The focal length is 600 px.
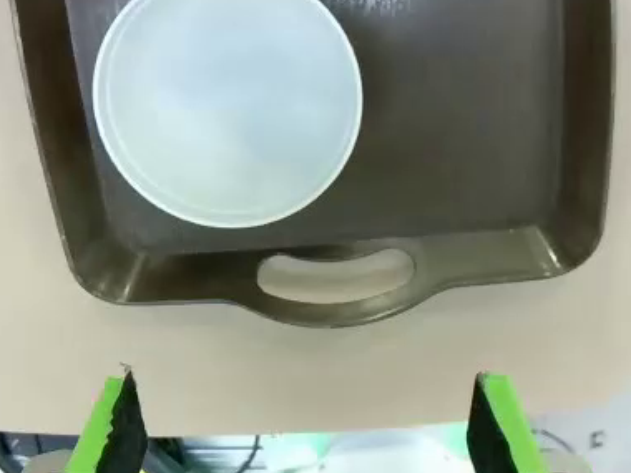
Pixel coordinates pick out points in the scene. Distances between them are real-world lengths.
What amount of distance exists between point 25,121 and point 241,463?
1.417ft

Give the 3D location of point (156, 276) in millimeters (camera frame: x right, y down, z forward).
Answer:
(-88, 22, 328)

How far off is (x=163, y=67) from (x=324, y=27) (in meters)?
0.08

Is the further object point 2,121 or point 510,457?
point 2,121

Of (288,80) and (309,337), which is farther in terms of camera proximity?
(309,337)

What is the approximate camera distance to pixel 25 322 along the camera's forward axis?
361 mm

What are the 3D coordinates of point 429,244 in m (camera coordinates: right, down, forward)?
(0.062, 0.005, 0.327)

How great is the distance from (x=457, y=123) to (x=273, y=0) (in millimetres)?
113

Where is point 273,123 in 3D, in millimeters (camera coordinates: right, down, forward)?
(-21, -56, 296)

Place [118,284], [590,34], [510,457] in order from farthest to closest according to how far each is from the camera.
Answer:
[118,284]
[590,34]
[510,457]

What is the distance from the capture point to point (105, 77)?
0.24 meters

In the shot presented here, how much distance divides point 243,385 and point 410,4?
25.0 cm

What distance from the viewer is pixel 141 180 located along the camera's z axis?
0.26 meters

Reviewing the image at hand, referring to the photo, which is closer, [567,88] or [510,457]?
[510,457]

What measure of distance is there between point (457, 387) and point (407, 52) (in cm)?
21.5

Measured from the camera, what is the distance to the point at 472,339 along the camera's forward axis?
35.9cm

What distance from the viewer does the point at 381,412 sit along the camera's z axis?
386mm

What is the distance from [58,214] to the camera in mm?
295

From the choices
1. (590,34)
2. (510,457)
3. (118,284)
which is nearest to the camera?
(510,457)

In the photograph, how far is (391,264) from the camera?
0.33 metres

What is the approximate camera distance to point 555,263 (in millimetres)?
310

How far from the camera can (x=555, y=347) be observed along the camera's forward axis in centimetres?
36.2

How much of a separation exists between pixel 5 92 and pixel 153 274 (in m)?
0.13
